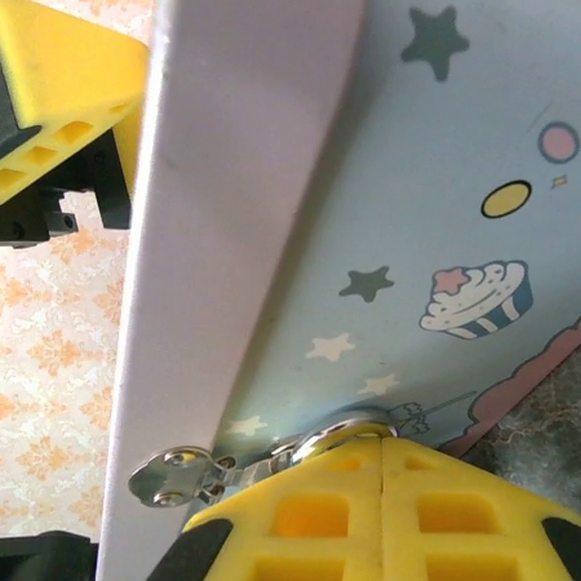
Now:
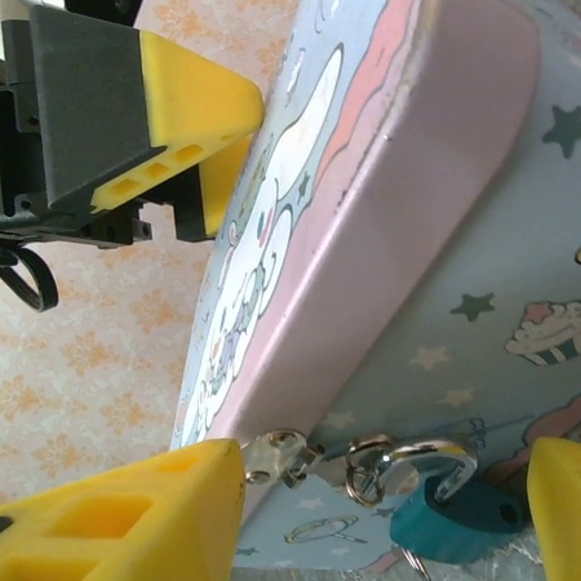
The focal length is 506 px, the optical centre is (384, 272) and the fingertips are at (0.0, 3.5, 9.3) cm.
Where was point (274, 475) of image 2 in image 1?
[187, 494]
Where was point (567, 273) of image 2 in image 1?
[475, 230]
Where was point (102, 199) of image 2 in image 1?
out of view
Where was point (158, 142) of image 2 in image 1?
[27, 122]
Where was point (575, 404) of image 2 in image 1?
[520, 374]
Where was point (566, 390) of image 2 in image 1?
[507, 361]
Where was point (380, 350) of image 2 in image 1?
[267, 352]
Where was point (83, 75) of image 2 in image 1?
out of view
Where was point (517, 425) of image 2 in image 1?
[459, 403]
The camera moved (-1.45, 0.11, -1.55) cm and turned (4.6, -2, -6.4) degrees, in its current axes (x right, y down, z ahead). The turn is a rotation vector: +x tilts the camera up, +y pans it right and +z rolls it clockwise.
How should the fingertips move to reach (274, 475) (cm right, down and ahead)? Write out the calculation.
In image 1: (187, 494)
Lens distortion: small
Corrected for the turn = (187, 494) rotated by (-4.6, 2, 6.4) degrees = (174, 517)
Shift in x = 174 − 274 = -100 px
Pixels from centre = 174 − 384 = -210 px
Depth = (focal length × move right − pixels from centre × move ahead) ÷ shift = (506 × (-1.45) − (-210) × (-1.55)) ÷ (-100) = (-733.7 − 325.5) ÷ (-100) = -1059.2 ÷ (-100) = 10.6 cm
Right of the camera = (x − centre x) × depth ÷ focal length = (274 − 384) × 10.6 ÷ 506 = -2.3 cm
Down from the camera = (y − centre y) × depth ÷ focal length = (475 − 272) × 10.6 ÷ 506 = 4.3 cm
Offset = (right, down, depth) − fingertips = (-2.3, 4.3, 10.6) − (0.0, 3.5, 9.3) = (-2.3, 0.8, 1.3) cm
If I closed now, would that point be between the fingertips? maybe
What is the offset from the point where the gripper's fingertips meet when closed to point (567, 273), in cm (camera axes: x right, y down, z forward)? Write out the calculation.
In image 1: (475, 230)
Lens distortion: small
Corrected for the turn = (475, 230) rotated by (-4.6, 2, 6.4) degrees = (495, 282)
Shift in x = 495 − 567 = -72 px
Pixels from centre = 495 − 384 = 111 px
Depth = (focal length × move right − pixels from centre × move ahead) ÷ shift = (506 × (-1.45) − 111 × (-1.55)) ÷ (-72) = (-733.7 − (-172.05)) ÷ (-72) = -561.65 ÷ (-72) = 7.8 cm
Right of the camera = (x − centre x) × depth ÷ focal length = (567 − 384) × 7.8 ÷ 506 = 2.8 cm
Down from the camera = (y − centre y) × depth ÷ focal length = (273 − 272) × 7.8 ÷ 506 = 0.0 cm
Offset = (right, down, depth) − fingertips = (2.8, 0.0, 7.8) − (0.0, 3.5, 9.3) = (2.8, -3.5, -1.5) cm
If I closed now, would that point be between the fingertips? no
